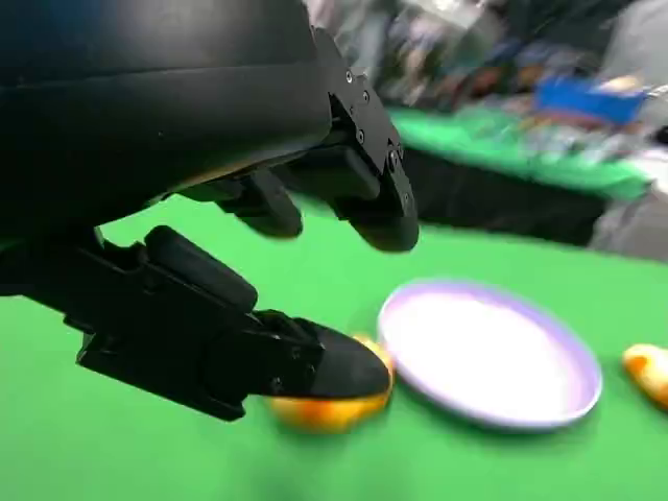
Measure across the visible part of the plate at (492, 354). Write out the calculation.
True size ~ 19.3 cm
Edges: (379, 313), (598, 399)
Apparent size = sqrt((598 - 379)**2 + (399 - 313)**2) = 235 px
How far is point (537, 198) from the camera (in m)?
1.00
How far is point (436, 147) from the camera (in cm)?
98.4
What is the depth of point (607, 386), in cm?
37.1
